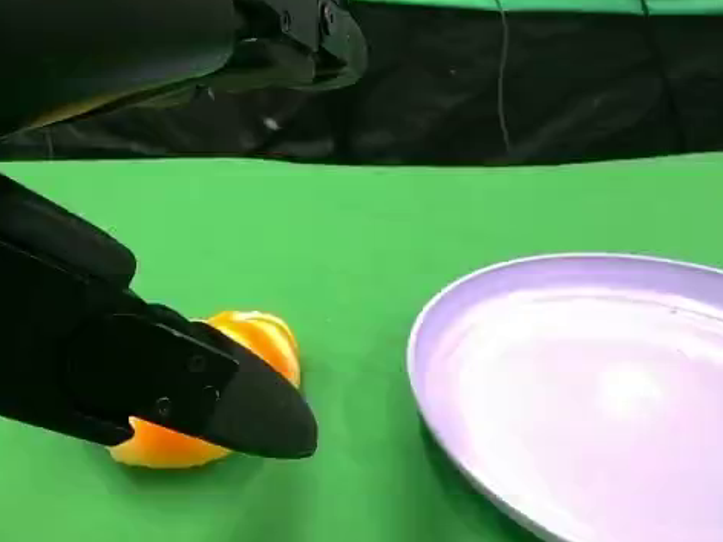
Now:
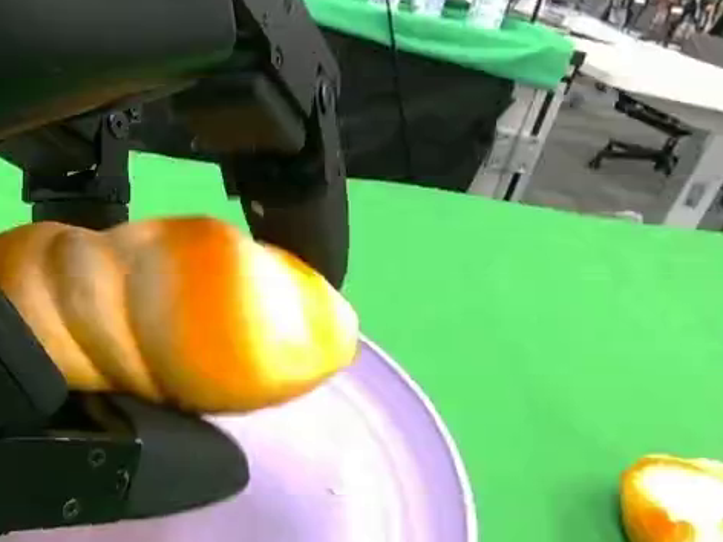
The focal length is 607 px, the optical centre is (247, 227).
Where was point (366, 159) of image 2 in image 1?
[622, 137]
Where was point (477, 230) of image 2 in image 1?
out of view
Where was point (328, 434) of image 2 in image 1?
out of view
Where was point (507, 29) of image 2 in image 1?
out of view
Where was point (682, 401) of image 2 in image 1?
out of view
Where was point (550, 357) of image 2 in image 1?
out of view
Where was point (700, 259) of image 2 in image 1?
out of view
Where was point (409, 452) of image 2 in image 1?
out of view
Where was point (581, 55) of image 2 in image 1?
out of view
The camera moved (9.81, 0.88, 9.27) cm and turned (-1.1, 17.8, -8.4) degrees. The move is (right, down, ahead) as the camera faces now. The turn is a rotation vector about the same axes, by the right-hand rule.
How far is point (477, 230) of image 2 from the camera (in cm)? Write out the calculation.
Same point in image 1: out of view, so can't triangulate
Estimated depth ~ 42.2 cm
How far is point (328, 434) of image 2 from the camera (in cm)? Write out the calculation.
Same point in image 1: out of view, so can't triangulate
Estimated depth ~ 22.1 cm
